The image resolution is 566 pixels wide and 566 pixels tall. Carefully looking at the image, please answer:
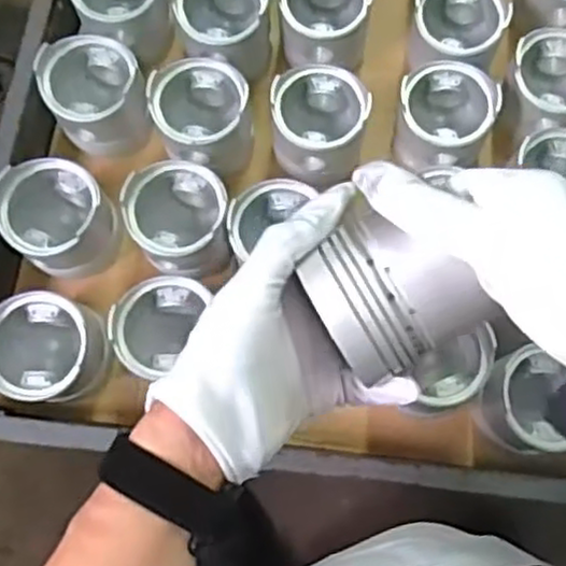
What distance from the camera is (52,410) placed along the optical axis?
664 mm

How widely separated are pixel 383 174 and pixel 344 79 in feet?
1.09

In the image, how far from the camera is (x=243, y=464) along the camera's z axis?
1.221ft

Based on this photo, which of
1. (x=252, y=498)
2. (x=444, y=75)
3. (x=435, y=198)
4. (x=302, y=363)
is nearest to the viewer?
(x=435, y=198)

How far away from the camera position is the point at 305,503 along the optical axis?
4.076ft

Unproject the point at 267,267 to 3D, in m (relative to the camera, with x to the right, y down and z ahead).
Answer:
(-0.007, -0.008, 0.375)

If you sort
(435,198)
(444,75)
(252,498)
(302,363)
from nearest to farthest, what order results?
(435,198) → (302,363) → (444,75) → (252,498)

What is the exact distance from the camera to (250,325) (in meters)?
0.37

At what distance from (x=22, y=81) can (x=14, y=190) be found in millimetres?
104

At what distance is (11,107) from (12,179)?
8.6 centimetres

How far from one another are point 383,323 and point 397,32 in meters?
0.48

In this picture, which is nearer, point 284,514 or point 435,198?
point 435,198

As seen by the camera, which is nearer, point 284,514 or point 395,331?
point 395,331

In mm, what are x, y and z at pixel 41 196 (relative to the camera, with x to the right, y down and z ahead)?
(-212, -77, 691)

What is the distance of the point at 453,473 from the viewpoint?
23.86 inches

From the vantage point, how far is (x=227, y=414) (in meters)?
0.36

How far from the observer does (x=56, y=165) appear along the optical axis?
2.171 feet

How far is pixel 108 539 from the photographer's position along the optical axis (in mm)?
336

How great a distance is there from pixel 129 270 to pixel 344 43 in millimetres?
293

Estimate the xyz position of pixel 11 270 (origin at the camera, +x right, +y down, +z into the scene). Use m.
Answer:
(-0.243, -0.012, 0.709)

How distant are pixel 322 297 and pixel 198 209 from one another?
1.149 ft

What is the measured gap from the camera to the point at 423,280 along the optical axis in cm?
36.7

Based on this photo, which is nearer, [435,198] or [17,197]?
[435,198]
